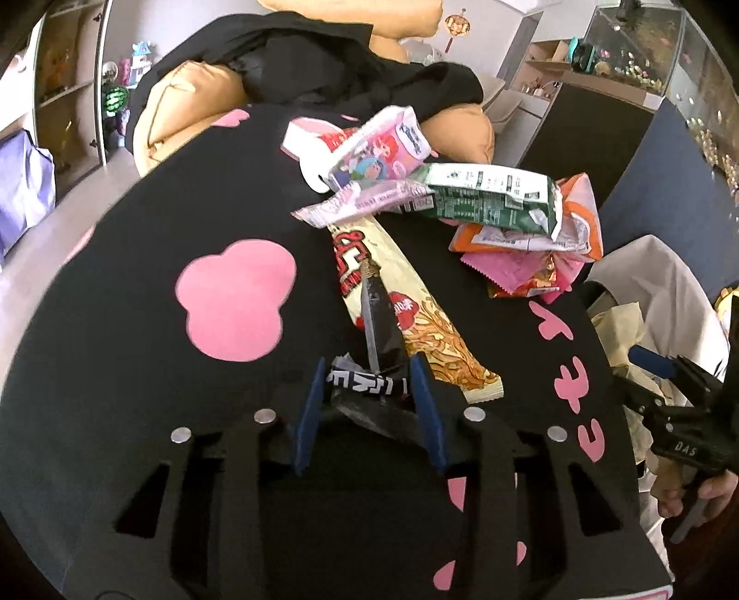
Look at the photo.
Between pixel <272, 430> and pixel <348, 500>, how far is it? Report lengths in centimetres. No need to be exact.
roughly 6 cm
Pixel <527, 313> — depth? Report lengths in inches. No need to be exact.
Roughly 9 in from the viewpoint.
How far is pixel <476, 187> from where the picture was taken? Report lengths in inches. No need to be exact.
Depth: 9 in.
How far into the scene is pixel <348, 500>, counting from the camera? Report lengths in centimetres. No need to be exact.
It's 10 cm away.
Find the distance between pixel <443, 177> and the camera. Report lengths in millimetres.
Approximately 240 mm.
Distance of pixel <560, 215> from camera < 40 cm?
yes
